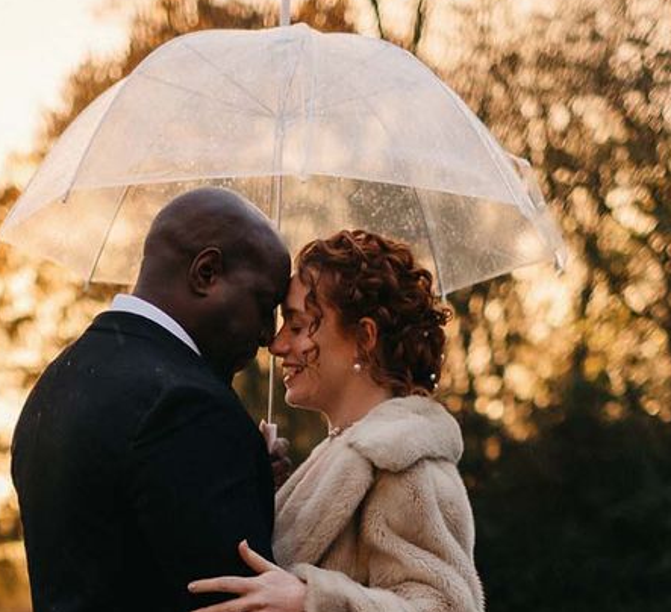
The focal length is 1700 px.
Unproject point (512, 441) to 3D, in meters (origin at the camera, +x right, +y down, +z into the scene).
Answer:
(2.04, 1.57, 19.72)

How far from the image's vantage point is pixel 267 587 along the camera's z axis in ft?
9.57

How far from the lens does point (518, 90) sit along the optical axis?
2106 centimetres

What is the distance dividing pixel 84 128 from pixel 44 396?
4.62 feet

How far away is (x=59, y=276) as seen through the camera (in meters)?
25.1

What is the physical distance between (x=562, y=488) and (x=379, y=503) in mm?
16591

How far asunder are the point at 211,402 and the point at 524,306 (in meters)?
18.9

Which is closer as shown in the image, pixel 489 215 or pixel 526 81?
pixel 489 215

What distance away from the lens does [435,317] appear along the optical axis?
3491 millimetres

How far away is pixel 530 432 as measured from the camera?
778 inches

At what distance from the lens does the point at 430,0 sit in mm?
21797

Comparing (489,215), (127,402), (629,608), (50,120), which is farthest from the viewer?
(50,120)

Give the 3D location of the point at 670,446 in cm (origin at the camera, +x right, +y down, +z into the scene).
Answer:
(375, 157, 1925)

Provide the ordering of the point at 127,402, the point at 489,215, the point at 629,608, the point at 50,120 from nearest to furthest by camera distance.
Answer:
1. the point at 127,402
2. the point at 489,215
3. the point at 629,608
4. the point at 50,120

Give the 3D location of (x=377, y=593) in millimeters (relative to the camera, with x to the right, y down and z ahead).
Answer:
(76, 509, 3007)

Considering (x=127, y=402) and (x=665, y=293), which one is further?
(x=665, y=293)

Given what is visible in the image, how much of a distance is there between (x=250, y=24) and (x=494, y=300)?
15.1 feet

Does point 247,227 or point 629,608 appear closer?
point 247,227

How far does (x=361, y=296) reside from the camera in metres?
3.39

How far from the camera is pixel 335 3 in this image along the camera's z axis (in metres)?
22.0

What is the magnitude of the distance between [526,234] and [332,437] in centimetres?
149

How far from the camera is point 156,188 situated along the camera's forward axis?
15.3 feet

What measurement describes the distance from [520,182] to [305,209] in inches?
24.1
